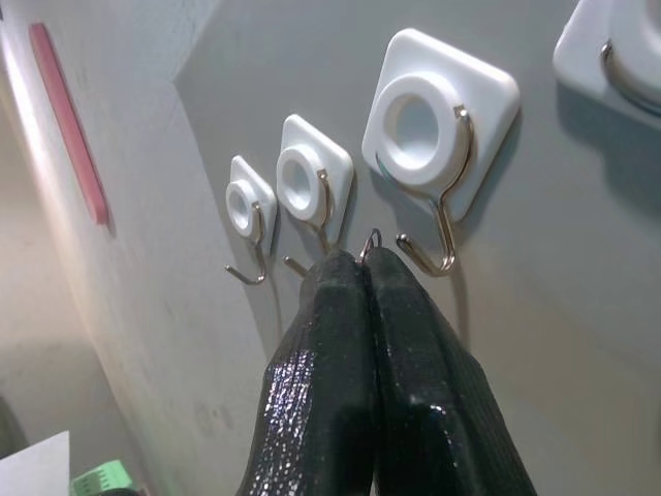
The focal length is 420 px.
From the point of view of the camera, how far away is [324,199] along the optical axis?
0.161 m

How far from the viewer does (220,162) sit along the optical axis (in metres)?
0.246

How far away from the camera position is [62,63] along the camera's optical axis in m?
0.524

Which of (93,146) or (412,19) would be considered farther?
(93,146)

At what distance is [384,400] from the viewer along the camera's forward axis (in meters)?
0.061

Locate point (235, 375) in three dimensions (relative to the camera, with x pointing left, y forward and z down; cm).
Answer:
(8.0, 36.9, 11.4)

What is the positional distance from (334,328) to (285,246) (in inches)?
5.97

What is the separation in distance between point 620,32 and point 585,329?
0.207ft

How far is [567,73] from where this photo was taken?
0.084m

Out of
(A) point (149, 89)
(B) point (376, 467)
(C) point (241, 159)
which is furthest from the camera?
(A) point (149, 89)

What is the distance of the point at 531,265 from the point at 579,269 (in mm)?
11

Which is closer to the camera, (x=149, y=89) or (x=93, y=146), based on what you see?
(x=149, y=89)

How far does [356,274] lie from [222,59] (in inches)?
6.40

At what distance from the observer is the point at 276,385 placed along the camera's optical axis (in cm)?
6.0

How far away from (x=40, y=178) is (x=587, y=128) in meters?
1.123

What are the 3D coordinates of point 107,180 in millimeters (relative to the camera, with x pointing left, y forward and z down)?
(271, 523, -80)

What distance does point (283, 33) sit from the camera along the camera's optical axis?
160 millimetres

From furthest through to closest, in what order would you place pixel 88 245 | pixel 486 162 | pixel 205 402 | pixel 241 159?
pixel 88 245 > pixel 205 402 > pixel 241 159 > pixel 486 162

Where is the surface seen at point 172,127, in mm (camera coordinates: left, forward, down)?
(105, 288, -80)

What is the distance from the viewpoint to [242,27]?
0.182 m

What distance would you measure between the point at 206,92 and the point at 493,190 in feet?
0.583

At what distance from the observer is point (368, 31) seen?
0.409 ft

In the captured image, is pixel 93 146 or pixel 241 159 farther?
pixel 93 146
